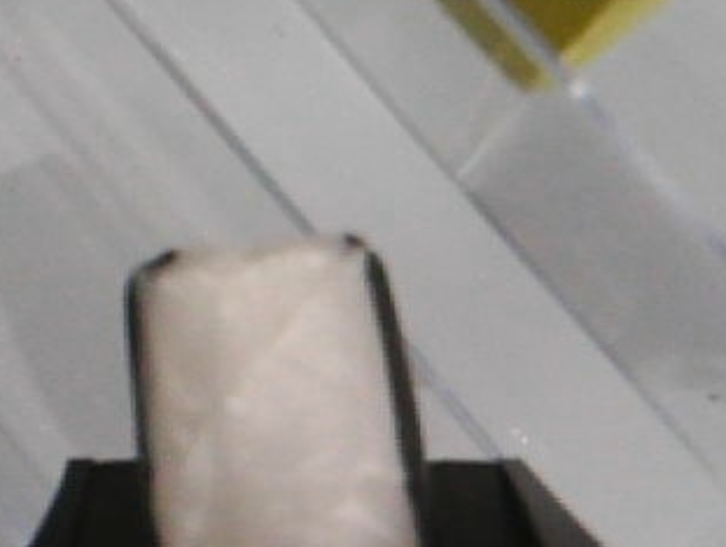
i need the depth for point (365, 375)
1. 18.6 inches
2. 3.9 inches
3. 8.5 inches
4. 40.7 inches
2
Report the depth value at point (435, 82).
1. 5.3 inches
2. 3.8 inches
1
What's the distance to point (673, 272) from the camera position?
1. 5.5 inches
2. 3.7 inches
1
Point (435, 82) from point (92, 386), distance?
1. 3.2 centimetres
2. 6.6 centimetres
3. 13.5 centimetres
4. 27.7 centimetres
3
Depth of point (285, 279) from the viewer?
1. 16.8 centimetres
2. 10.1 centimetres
2
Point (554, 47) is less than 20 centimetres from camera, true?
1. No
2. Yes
2
